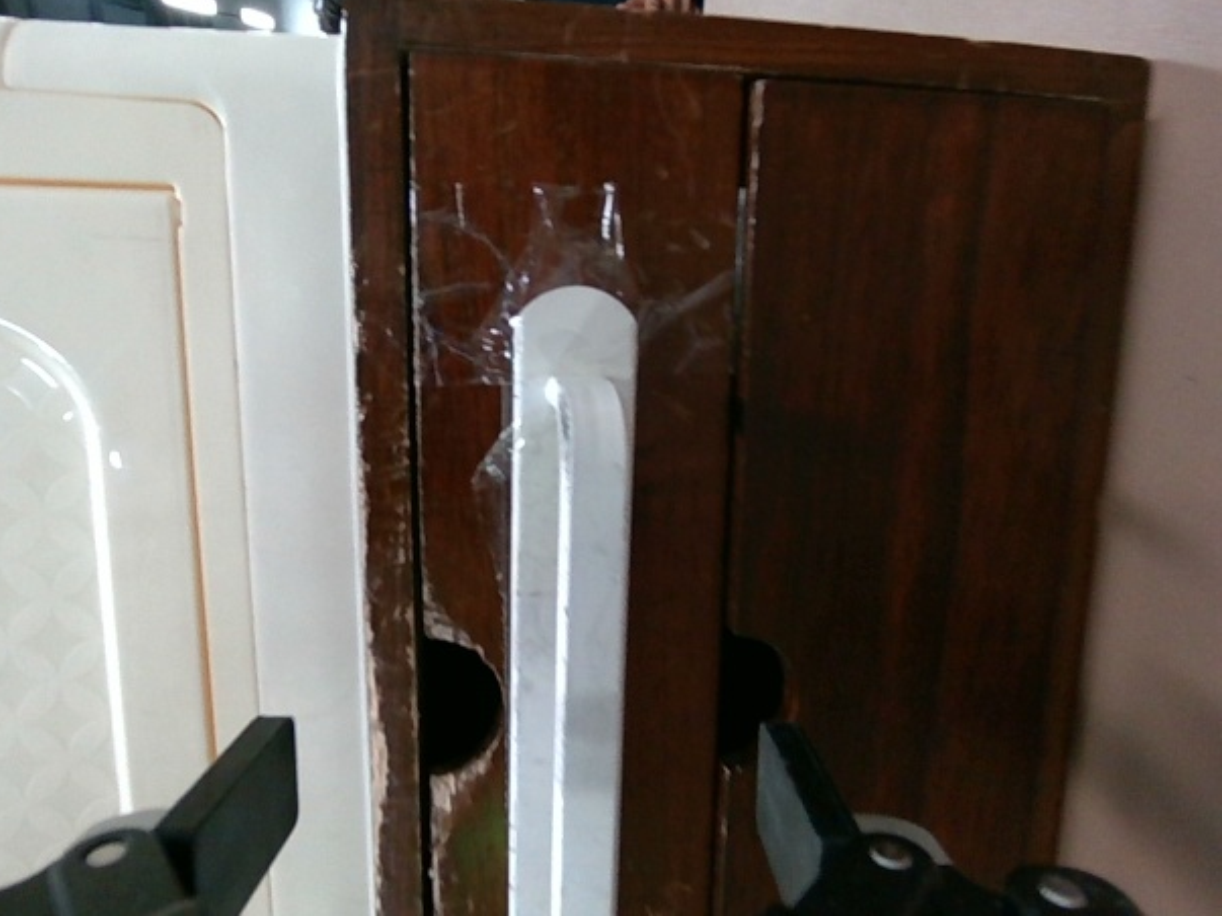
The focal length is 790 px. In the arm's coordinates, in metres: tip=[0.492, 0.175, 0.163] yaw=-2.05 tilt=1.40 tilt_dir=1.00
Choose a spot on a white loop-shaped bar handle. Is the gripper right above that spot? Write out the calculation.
White loop-shaped bar handle: pixel (576, 594)
Spot straight below the gripper: (1217, 636)
Error right in the picture ≈ -0.006 m
Error up in the picture ≈ 0.018 m
Picture right, in the arm's axes = (cos(yaw), sin(yaw)) = (cos(-2.05), sin(-2.05)) = (-0.461, -0.887)
Picture up, in the arm's axes = (-sin(yaw), cos(yaw)) = (0.887, -0.461)
Move = error right × picture right + error up × picture up = -0.006 × (-0.461, -0.887) + 0.018 × (0.887, -0.461) = (0.019, -0.003) m
New position = tip + move = (0.492, 0.175) + (0.019, -0.003) = (0.511, 0.172) m
Distance to move = √(0.019² + (-0.003)²) = 0.019 m
Lined up (within 0.02 m)? 0.019 < 0.02, so yes
